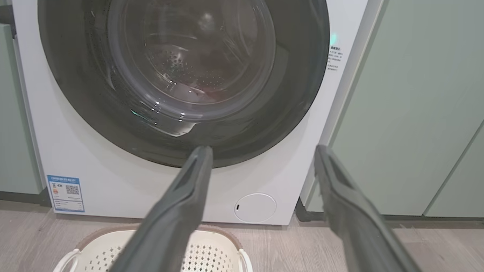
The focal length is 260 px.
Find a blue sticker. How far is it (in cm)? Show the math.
Pixel: (63, 185)
Opposite edges: (51, 196), (81, 191)
Span in pixels = sqrt((81 - 51)^2 + (196 - 191)^2) = 30 px
True span ≈ 7.3 cm
Depth = focal length * true span / span in pixels = 260 * 7.3 / 30 = 63.3 cm
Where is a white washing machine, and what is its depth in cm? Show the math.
Pixel: (187, 31)
Opposite edges: (24, 80), (339, 80)
Span in pixels = 339 - 24 = 315 px
True span ≈ 60.2 cm
Depth = focal length * true span / span in pixels = 260 * 60.2 / 315 = 49.7 cm
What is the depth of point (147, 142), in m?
0.531
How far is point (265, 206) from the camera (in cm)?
70.0
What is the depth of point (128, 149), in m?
0.530
